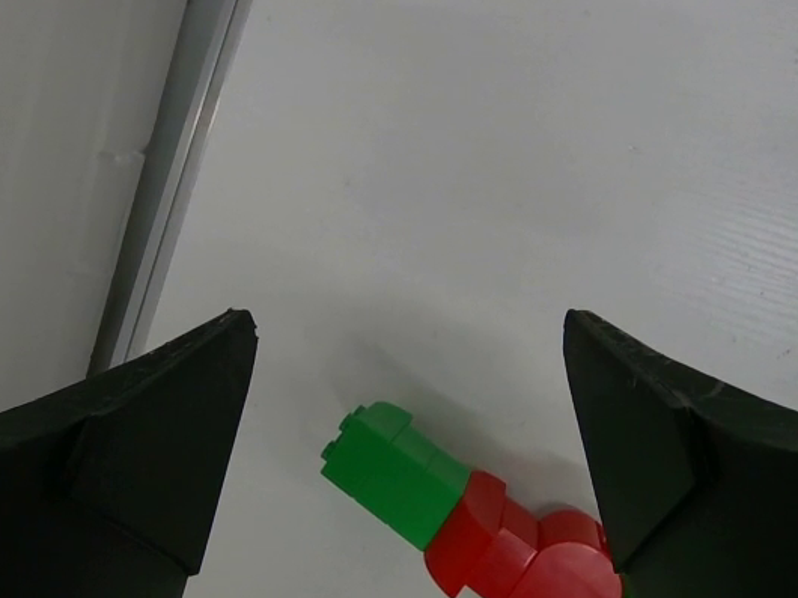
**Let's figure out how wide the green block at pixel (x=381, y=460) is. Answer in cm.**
4.1

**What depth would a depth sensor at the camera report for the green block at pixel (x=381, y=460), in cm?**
26.3

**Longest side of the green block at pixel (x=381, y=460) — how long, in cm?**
6.2

